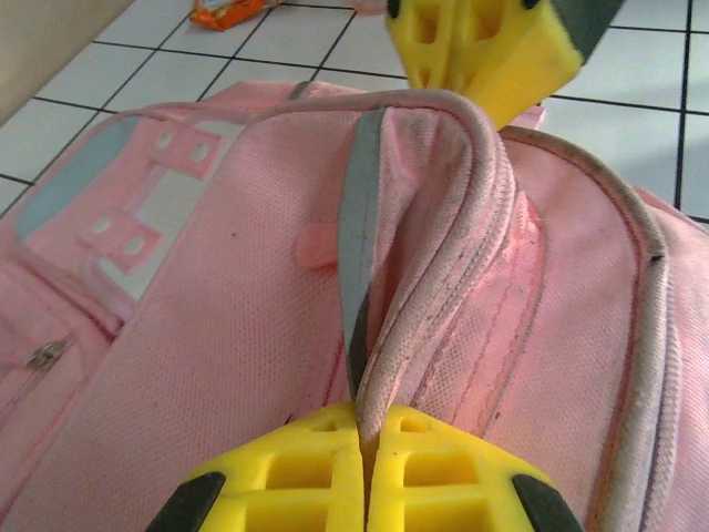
Operator: How far does the camera sit from the point at column 537, row 162? Reply in plain English.
Robot: It's 133 millimeters away.
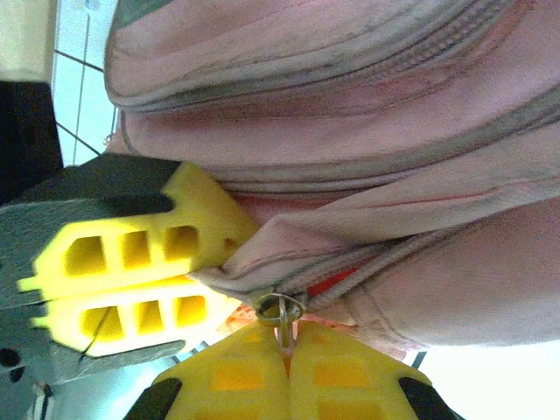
Operator: How far does the camera sit from the point at column 26, row 325? Reply in plain English.
Robot: It's 88 millimeters away.
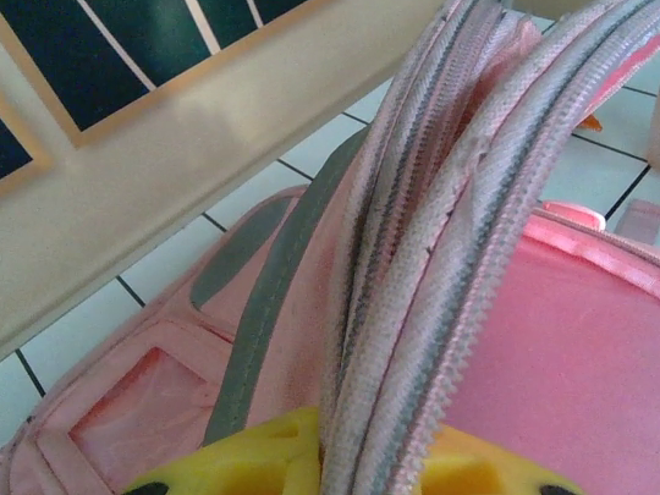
Operator: How far does the camera sit from the point at column 197, row 104? Reply in plain English.
Robot: It's 466 millimeters away.
